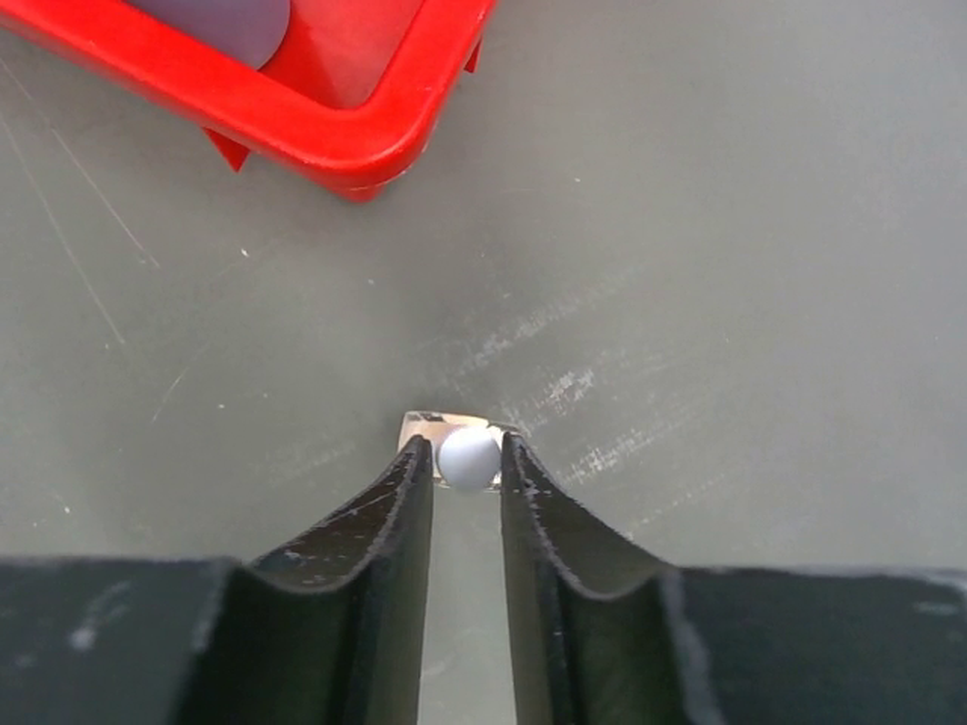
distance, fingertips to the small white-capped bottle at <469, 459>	0.3 cm
